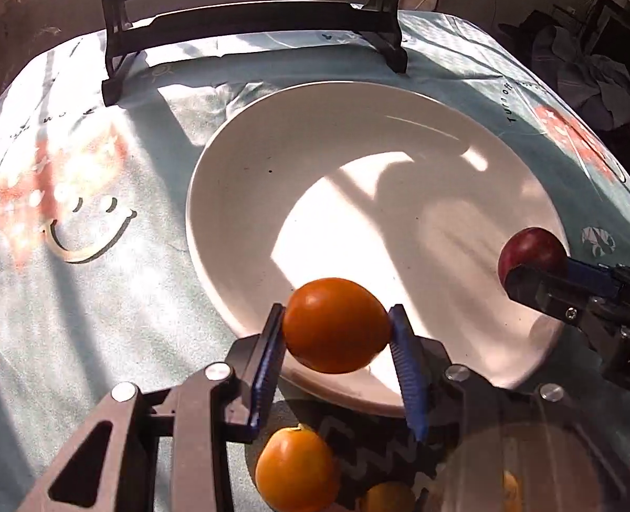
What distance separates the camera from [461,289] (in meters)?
0.187

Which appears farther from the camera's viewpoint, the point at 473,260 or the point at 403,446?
the point at 473,260

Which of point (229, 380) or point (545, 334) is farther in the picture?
point (545, 334)

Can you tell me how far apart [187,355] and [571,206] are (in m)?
0.329

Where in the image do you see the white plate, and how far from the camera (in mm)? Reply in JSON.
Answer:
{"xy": [242, 169], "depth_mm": 205}

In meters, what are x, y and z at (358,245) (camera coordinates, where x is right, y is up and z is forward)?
(0.026, 0.006, 0.196)

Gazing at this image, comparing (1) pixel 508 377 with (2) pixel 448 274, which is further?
(2) pixel 448 274

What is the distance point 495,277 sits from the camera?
193 mm

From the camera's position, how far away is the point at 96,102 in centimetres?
26.0

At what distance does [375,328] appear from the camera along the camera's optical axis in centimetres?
10.4

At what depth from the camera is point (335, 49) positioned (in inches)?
14.02

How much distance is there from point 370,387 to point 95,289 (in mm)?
167

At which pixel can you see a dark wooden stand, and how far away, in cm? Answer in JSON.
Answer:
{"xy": [253, 17], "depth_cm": 30.2}

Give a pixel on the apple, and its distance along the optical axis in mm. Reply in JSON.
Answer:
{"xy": [528, 251], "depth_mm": 138}

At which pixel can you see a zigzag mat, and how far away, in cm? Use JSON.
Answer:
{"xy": [379, 442], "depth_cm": 14.3}

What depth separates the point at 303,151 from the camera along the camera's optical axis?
0.762ft

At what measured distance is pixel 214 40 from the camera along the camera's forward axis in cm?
34.5

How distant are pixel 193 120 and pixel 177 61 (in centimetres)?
14.0

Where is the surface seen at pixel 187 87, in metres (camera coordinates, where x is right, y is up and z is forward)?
(-0.128, 0.161, 0.268)

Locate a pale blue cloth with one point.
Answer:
(48, 238)

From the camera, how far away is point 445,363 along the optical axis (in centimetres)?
8.7

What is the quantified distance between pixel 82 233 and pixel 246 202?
12.3 centimetres
